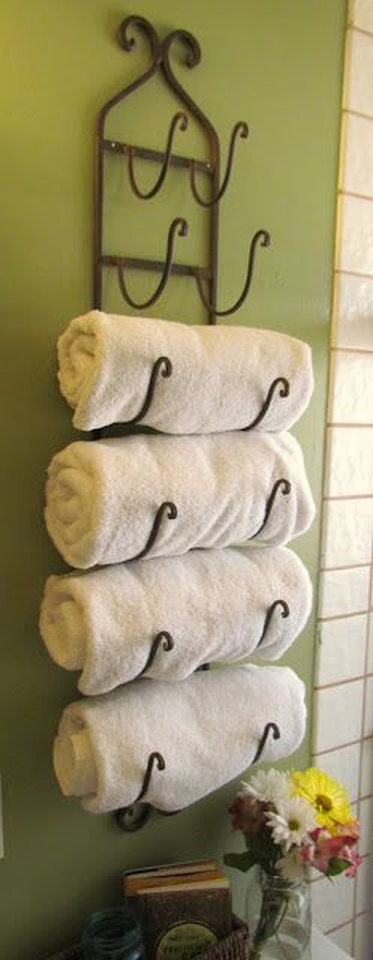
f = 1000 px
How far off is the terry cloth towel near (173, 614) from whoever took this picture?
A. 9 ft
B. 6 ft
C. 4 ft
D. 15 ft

C

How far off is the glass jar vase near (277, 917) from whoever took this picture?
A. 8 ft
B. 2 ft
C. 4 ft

C

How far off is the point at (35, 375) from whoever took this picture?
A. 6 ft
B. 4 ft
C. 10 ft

B

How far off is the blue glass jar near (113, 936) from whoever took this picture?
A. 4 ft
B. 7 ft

A

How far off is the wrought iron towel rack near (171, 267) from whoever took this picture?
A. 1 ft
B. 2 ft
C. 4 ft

C

